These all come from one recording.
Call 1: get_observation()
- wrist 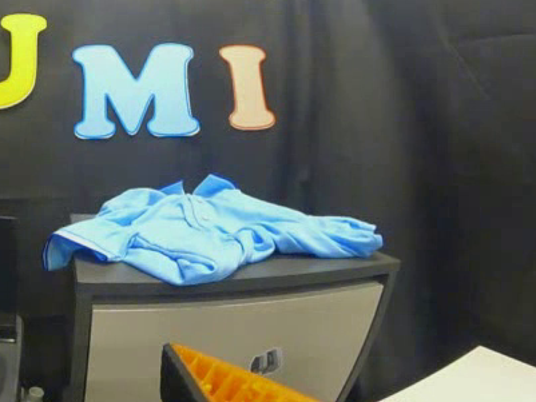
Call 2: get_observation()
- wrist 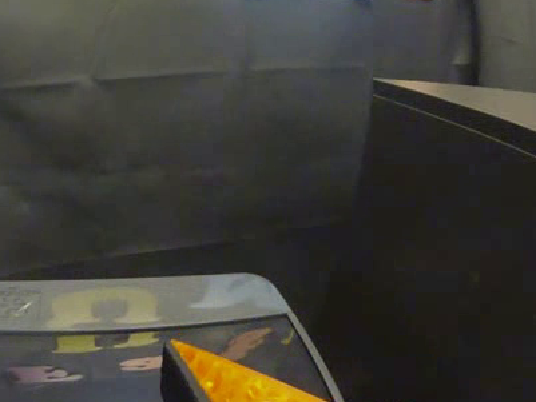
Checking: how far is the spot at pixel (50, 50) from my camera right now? 49.0 cm.
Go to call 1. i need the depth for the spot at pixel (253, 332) 44.8 cm.
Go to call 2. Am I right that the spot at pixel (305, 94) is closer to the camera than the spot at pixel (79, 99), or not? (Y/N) N.
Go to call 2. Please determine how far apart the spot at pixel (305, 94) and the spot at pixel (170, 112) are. 23.8 cm.
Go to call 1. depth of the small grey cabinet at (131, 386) 38.4 cm.
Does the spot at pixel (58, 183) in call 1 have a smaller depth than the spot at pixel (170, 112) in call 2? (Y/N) N.
